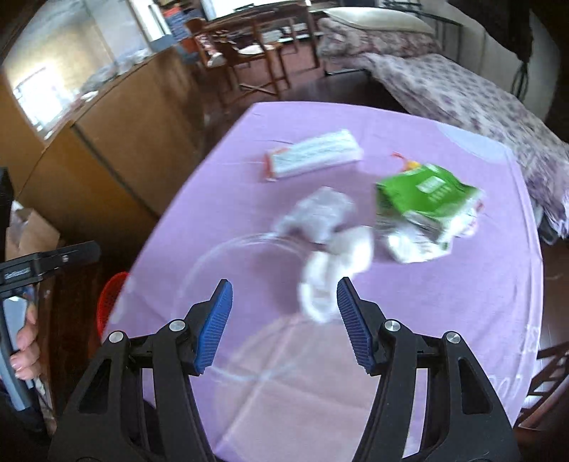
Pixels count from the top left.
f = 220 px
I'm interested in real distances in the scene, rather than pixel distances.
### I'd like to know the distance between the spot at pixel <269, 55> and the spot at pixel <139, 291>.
127.4 cm

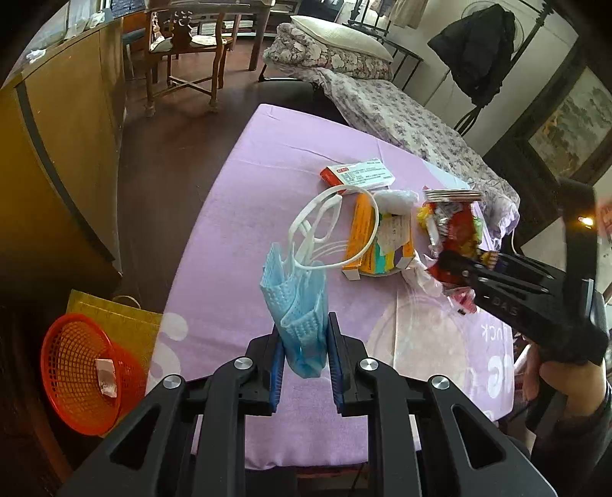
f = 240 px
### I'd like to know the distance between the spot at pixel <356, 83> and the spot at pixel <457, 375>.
149.6 cm

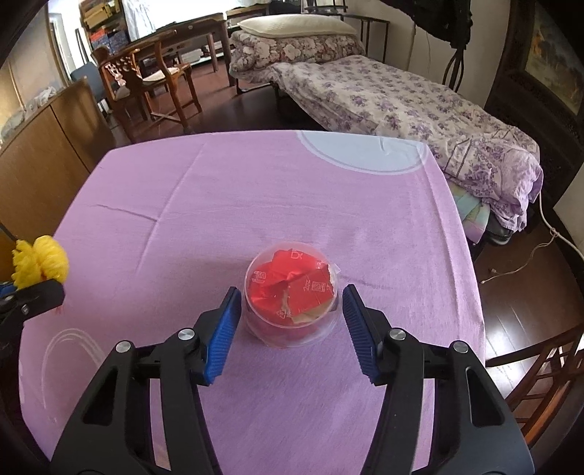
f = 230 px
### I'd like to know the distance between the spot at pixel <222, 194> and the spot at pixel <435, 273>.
18.1 cm

